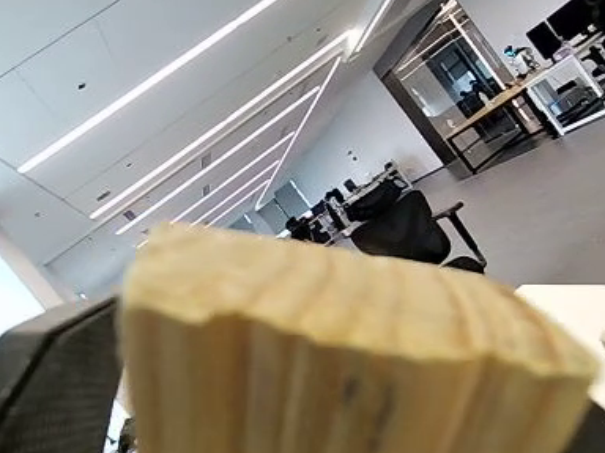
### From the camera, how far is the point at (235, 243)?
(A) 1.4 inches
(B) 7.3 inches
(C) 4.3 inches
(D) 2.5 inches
D

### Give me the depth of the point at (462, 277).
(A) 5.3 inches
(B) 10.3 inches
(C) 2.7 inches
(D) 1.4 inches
C

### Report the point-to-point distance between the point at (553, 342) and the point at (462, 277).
0.6 inches

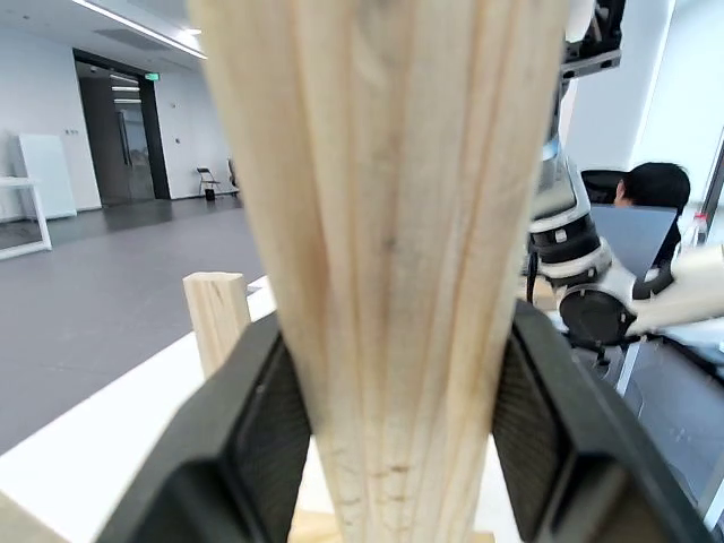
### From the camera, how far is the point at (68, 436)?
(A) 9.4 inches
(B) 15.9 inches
B

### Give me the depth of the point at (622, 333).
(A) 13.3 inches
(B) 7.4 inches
A

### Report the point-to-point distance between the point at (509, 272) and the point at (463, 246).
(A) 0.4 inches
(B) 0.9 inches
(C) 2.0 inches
A

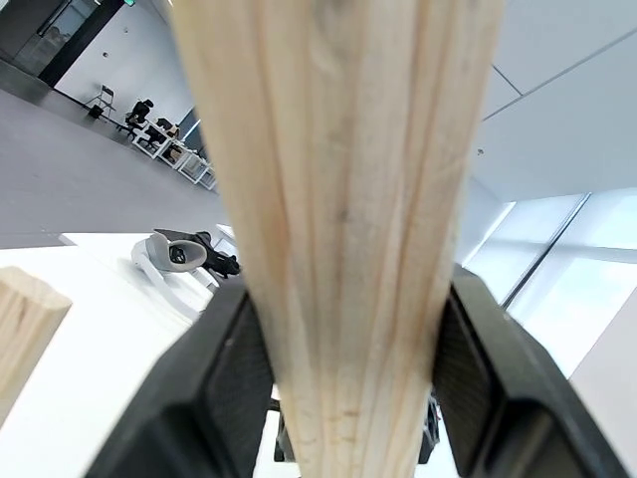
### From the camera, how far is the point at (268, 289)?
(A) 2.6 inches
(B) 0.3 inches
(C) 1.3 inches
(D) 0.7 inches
A

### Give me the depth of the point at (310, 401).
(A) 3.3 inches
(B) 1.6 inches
A

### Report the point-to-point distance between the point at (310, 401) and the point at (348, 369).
0.7 inches

